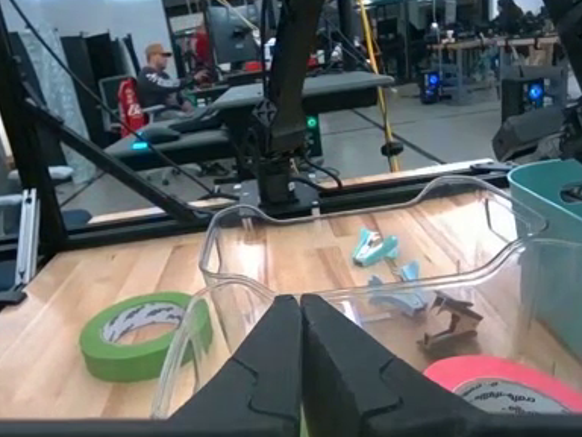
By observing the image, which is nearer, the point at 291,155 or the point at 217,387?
the point at 217,387

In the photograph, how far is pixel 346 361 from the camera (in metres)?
0.07

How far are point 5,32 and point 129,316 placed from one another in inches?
17.14

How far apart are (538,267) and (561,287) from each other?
0.095 feet

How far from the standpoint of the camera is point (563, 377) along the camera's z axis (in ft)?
1.17

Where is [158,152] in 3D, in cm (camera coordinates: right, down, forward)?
(-31.8, -15.7, 116.2)

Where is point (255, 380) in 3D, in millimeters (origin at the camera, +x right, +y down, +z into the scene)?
(-5, 22, 66)

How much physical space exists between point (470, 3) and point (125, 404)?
5314mm

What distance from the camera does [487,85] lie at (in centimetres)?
505.8

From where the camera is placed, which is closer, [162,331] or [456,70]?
[162,331]

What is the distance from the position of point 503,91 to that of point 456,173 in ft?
13.38

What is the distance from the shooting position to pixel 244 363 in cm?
7.1

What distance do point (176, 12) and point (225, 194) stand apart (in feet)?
14.27

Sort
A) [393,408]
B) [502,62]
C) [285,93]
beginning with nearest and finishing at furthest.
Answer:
1. [393,408]
2. [285,93]
3. [502,62]

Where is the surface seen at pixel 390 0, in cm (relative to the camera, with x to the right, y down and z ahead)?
(94.3, -208.9, 486.4)

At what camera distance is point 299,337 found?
0.272 feet

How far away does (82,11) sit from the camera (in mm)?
4664

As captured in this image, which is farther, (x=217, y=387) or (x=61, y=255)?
(x=61, y=255)

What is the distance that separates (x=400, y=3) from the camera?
4.87m

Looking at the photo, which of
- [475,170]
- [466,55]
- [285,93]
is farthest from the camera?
[466,55]

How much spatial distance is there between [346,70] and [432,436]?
1.49m

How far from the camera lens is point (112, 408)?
0.38 m

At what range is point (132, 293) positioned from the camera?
58.0 centimetres
